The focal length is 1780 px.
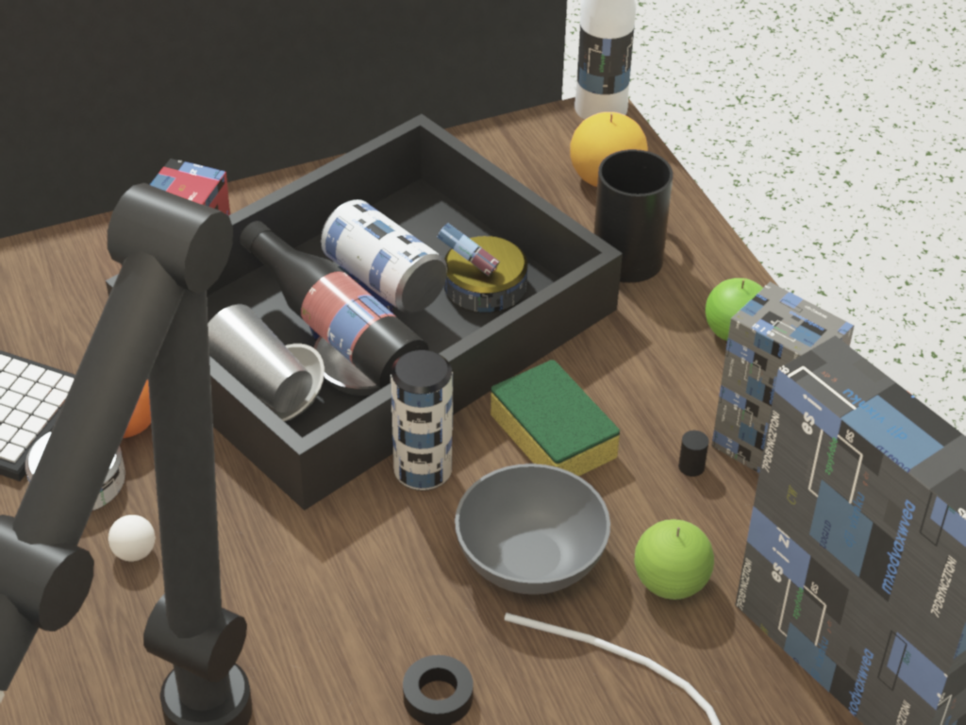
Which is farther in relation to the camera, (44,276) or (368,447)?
(44,276)

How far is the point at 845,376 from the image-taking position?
52.20 inches

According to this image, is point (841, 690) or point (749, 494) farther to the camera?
point (749, 494)

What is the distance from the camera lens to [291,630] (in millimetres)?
1510

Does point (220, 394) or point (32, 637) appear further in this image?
point (220, 394)

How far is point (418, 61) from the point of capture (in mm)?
2143

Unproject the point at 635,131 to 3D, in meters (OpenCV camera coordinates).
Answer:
(0.162, -0.245, 1.893)

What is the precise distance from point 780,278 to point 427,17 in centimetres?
107.1

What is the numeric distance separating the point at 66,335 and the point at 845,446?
2.690 ft

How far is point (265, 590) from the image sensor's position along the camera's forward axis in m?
1.539

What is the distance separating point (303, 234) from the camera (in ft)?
6.073

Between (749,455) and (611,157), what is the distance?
349mm

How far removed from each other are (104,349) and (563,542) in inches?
23.08

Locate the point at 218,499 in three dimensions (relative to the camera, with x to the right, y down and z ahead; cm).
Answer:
(-23.9, 12.4, 161.2)

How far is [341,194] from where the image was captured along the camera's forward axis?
1.859 metres

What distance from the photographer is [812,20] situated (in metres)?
3.519

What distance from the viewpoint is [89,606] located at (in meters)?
1.525
